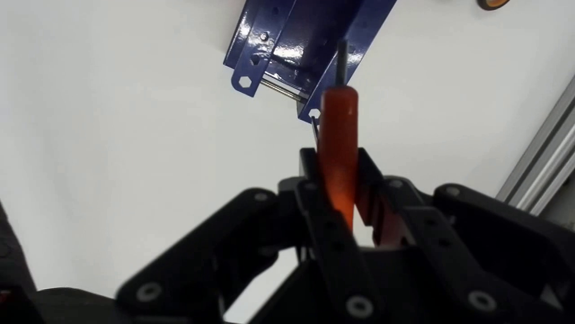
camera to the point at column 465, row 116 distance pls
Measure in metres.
roughly 0.374 m
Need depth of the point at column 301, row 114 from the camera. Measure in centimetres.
roughly 35.6 cm
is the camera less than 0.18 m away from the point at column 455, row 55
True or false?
false
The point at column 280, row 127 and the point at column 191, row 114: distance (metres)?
roughly 0.108 m
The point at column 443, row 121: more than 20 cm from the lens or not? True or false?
true
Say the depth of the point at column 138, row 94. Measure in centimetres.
roughly 39.1 cm
